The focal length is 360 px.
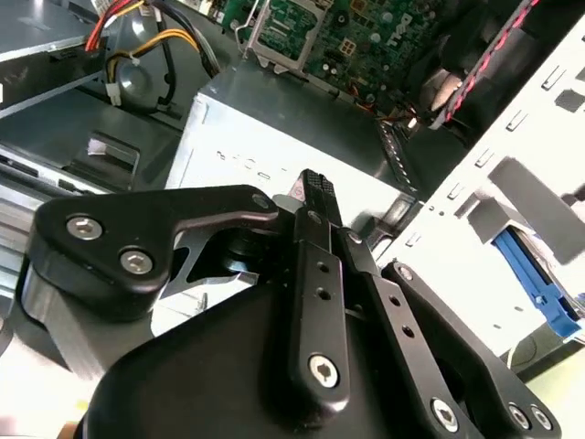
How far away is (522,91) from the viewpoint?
0.541 ft

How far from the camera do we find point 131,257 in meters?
0.072

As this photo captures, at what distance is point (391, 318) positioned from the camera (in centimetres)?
8.6

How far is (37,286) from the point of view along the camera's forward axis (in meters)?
0.073

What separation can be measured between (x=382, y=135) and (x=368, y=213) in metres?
0.098

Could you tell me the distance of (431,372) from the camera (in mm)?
74

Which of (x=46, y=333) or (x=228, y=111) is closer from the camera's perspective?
(x=46, y=333)

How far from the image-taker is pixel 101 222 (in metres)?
0.076

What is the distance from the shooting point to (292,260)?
98 millimetres

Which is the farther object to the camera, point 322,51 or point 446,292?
point 446,292

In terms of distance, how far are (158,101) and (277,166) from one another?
0.196 m

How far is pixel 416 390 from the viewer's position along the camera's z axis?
0.068 m

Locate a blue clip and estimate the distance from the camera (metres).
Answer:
(540, 284), 0.301 metres

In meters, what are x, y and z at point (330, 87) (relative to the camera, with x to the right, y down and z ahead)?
(0.034, -0.113, 0.312)

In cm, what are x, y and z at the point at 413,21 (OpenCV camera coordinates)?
(9.7, -15.6, 28.5)

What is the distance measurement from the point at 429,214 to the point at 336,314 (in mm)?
144

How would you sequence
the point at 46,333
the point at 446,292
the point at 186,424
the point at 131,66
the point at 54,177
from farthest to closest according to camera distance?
the point at 446,292, the point at 131,66, the point at 54,177, the point at 46,333, the point at 186,424

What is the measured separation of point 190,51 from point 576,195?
0.408m
